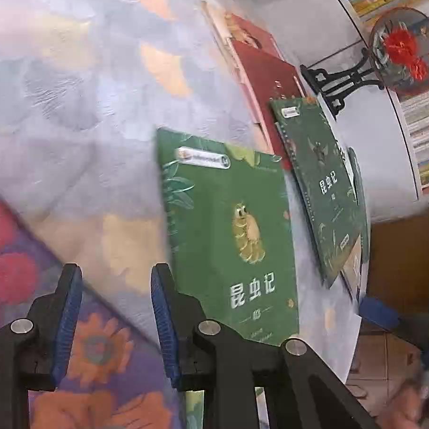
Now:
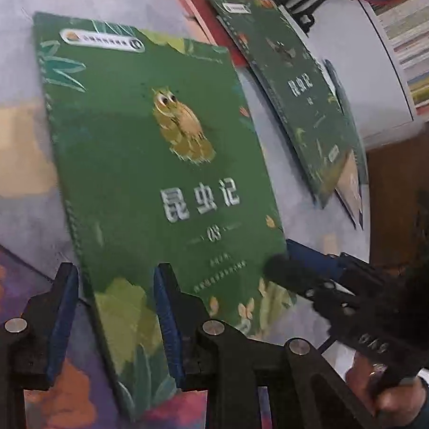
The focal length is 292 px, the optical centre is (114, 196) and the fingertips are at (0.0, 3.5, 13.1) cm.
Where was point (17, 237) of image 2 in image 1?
[143, 320]
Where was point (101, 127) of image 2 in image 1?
[204, 237]
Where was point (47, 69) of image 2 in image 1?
[170, 189]
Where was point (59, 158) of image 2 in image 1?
[175, 263]
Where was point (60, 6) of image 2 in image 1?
[172, 118]
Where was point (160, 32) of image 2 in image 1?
[239, 146]
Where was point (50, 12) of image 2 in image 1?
[168, 127]
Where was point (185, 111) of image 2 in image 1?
[251, 221]
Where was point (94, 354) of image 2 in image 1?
[177, 396]
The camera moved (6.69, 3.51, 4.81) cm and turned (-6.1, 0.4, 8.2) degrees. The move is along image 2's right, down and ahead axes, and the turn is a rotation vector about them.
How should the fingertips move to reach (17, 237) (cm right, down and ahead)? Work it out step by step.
In image 1: (143, 320)
Lens distortion: significant, but it mostly cancels in the depth
Without the rotation = (143, 320) rotated by (6.1, -0.4, -8.2) degrees = (154, 280)
Parallax in x = 154 - 17 = 137 px
Pixels from centre = 154 - 114 = 40 px
Depth = (focal length * move right - pixels from centre * move ahead) / parallax = (292 * 6.69 - 40 * 4.81) / 137 = (1953.48 - 192.4) / 137 = 1761.08 / 137 = 12.9 cm
Right of the camera ≈ -4.5 cm
Down from the camera ≈ 1.9 cm
From the fingertips = (right, down, depth) - fingertips = (-4.5, 1.9, 12.9) - (0.0, 3.5, 13.1) = (-4.5, -1.6, -0.2) cm
Between the fingers? maybe
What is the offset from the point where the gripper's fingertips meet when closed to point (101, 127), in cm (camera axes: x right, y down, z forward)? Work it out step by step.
In image 1: (204, 237)
Lens distortion: small
Without the rotation = (204, 237) rotated by (6.1, -0.4, -8.2) degrees = (204, 193)
Parallax in x = 204 - 101 = 103 px
Pixels from centre = 204 - 114 = 90 px
Depth = (focal length * move right - pixels from centre * move ahead) / parallax = (292 * 6.69 - 90 * 4.81) / 103 = (1953.48 - 432.9) / 103 = 1520.58 / 103 = 14.8 cm
Right of the camera = (x - centre x) * depth / focal length = (101 - 114) * 14.8 / 292 = -0.7 cm
Down from the camera = (y - centre y) * depth / focal length = (127 - 196) * 14.8 / 292 = -3.5 cm
From the fingertips = (right, down, depth) - fingertips = (-0.7, -3.5, 14.8) - (0.0, 3.5, 13.1) = (-0.7, -7.0, 1.7) cm
Between the fingers? no
